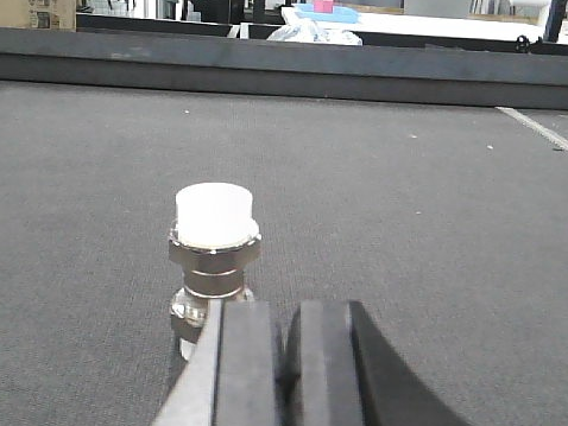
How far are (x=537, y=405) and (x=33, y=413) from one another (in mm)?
259

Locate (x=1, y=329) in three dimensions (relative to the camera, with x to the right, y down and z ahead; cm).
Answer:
(-16.5, 6.8, 35.2)

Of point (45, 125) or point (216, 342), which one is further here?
point (45, 125)

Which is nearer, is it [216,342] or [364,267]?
[216,342]

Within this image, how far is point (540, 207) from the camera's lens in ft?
1.872

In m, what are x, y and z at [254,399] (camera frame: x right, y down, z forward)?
(-0.004, 0.027, 0.086)

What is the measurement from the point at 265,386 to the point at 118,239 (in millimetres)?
392

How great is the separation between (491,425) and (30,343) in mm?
255

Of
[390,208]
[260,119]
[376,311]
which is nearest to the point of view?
[376,311]

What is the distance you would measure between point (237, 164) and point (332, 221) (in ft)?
0.511

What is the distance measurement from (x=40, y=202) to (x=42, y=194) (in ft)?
0.060

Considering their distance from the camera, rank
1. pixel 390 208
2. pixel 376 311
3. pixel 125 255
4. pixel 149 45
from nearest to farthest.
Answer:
pixel 376 311, pixel 125 255, pixel 390 208, pixel 149 45

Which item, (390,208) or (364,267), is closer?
(364,267)

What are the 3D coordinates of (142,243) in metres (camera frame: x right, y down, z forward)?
(-0.109, 0.024, 0.455)

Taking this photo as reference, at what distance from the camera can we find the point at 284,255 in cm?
45.4

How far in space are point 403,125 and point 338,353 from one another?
740mm

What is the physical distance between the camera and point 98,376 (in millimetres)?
321

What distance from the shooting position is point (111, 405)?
30.3 centimetres

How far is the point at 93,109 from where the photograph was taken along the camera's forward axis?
785 millimetres

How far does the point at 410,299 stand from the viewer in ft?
1.340

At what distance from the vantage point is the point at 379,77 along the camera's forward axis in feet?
3.039

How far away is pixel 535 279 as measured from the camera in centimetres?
44.5

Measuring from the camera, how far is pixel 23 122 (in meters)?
0.724
